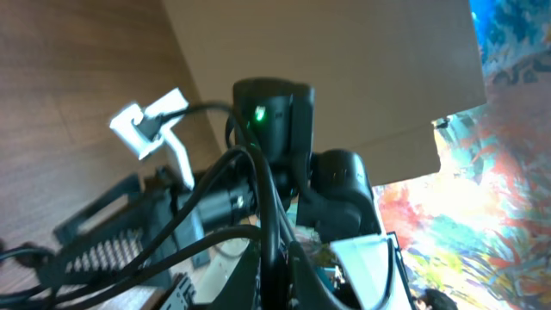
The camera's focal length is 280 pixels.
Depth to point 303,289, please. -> Approx. 6.2 cm
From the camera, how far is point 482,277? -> Approx. 274.4 cm
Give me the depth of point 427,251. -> Approx. 283.0 cm
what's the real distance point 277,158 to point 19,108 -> Approx. 44.8 cm
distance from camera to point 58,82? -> Approx. 49.4 cm
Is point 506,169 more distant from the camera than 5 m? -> No
